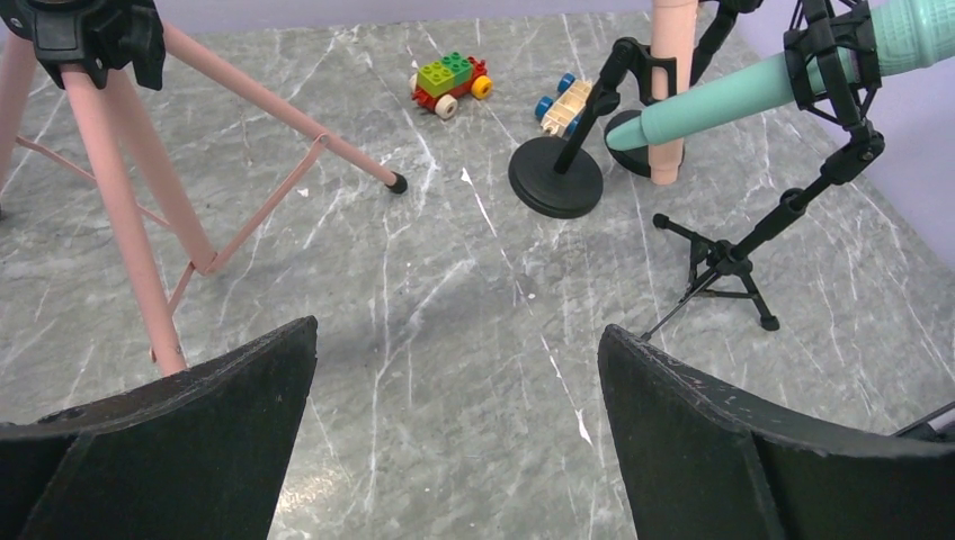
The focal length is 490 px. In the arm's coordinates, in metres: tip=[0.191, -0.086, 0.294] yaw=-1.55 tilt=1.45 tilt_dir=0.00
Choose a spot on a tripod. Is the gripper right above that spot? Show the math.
Tripod: at (732, 264)
Where the gripper would land: (394, 481)
Error right in the image ≈ 0.293 m
Error up in the image ≈ 0.189 m
Image right, in the arm's axes = (cos(yaw), sin(yaw)) = (cos(-1.55), sin(-1.55)) = (0.021, -1.000)
Image up, in the arm's axes = (-sin(yaw), cos(yaw)) = (1.000, 0.021)
Move = error right × image right + error up × image up = 0.293 × (0.021, -1.000) + 0.189 × (1.000, 0.021) = (0.195, -0.289) m
New position = tip + move = (0.191, -0.086) + (0.195, -0.289) = (0.386, -0.375) m
Length of the move = √(0.195² + (-0.289)²) = 0.349 m
Lined up (within 0.02 m)? 0.349 ≥ 0.02, so no
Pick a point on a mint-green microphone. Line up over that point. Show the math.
Mint-green microphone: at (743, 96)
Where the gripper would land: (394, 481)
Error right in the image ≈ 0.189 m
Error up in the image ≈ 0.203 m
Image right, in the arm's axes = (cos(yaw), sin(yaw)) = (cos(-1.55), sin(-1.55)) = (0.021, -1.000)
Image up, in the arm's axes = (-sin(yaw), cos(yaw)) = (1.000, 0.021)
Move = error right × image right + error up × image up = 0.189 × (0.021, -1.000) + 0.203 × (1.000, 0.021) = (0.207, -0.185) m
New position = tip + move = (0.191, -0.086) + (0.207, -0.185) = (0.398, -0.271) m
Length of the move = √(0.207² + (-0.185)²) = 0.278 m
Lined up to begin with (within 0.02 m)? 0.278 ≥ 0.02, so no
